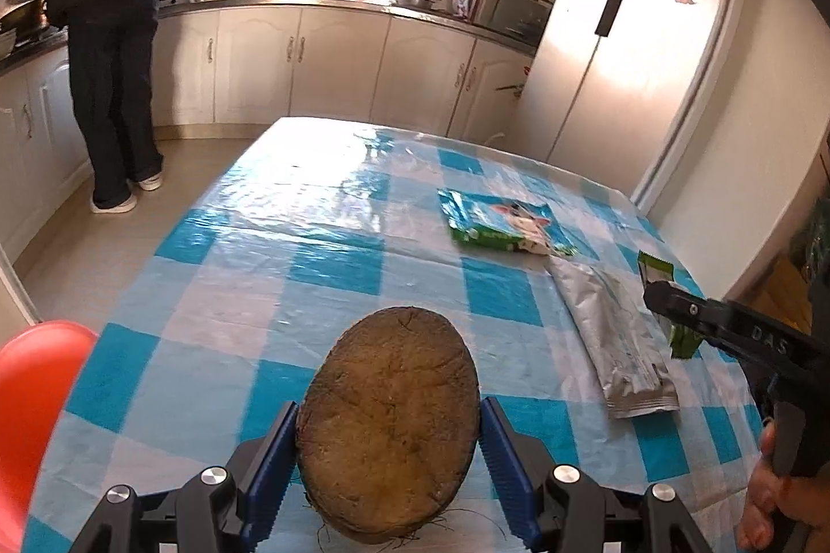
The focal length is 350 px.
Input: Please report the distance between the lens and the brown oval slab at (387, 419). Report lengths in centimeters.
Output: 11.1 centimeters
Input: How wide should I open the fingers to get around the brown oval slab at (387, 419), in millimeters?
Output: 59 millimeters
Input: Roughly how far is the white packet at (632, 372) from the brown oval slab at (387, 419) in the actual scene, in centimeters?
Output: 18.0 centimeters
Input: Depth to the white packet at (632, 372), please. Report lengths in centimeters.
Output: 19.1 centimeters
